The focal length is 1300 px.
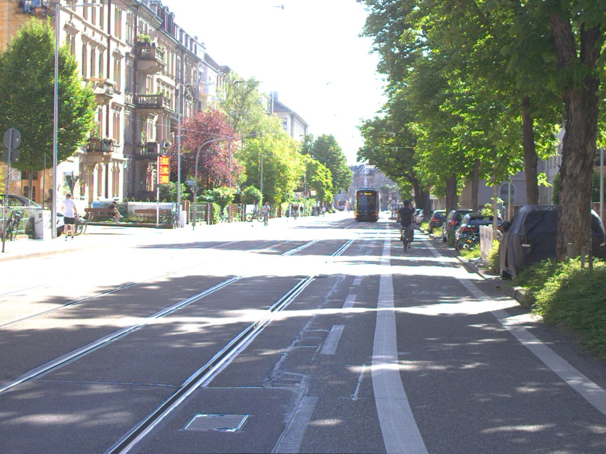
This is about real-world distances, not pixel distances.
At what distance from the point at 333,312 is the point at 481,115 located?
87.9 feet

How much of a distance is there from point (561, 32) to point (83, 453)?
16.2m

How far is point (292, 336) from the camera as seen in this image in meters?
14.3

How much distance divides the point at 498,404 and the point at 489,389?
0.82 meters

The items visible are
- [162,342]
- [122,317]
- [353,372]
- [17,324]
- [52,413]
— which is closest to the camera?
[52,413]

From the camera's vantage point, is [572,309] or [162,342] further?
[572,309]

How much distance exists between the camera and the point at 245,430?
840 centimetres

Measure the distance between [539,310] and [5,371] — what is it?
10.00 meters

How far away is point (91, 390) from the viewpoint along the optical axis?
10.1 meters

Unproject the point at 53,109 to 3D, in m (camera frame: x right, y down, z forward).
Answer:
(-10.90, -5.11, 56.44)

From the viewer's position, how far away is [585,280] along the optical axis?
18017 millimetres

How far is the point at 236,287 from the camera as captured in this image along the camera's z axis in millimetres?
21456

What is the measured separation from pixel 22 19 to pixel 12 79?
51.1 feet

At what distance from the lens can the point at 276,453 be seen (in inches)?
306

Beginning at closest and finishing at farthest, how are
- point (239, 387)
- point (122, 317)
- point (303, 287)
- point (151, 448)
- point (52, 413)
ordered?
point (151, 448) → point (52, 413) → point (239, 387) → point (122, 317) → point (303, 287)

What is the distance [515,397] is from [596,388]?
42.9 inches

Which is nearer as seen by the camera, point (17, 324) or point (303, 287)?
point (17, 324)

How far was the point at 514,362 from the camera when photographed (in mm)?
12500

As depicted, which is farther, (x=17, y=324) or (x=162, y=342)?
(x=17, y=324)

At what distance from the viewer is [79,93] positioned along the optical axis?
57.0m

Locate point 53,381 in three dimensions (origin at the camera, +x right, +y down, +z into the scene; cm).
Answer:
(-203, 125, 1050)

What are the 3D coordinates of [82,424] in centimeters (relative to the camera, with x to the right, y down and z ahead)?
(-145, 129, 850)

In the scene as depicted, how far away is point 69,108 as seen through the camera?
48.4 meters
